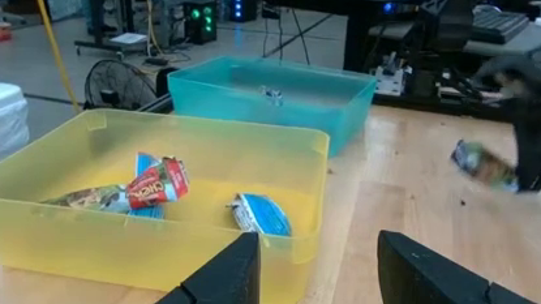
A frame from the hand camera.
what is distance of point (42, 291) to the camera
A. 0.647m
B. 0.308m
Answer:
B. 0.308m
Check if point (262, 132) is closer to camera than point (91, 274).
A. No
B. Yes
Answer:
A. No
What's the depth of point (493, 217) in this frame?
A. 0.207m
B. 0.425m
C. 0.872m
Answer:
B. 0.425m
Estimate how far from the lens point (93, 279) is.
A. 0.319m
B. 0.694m
C. 0.147m
D. 1.507m
Answer:
A. 0.319m
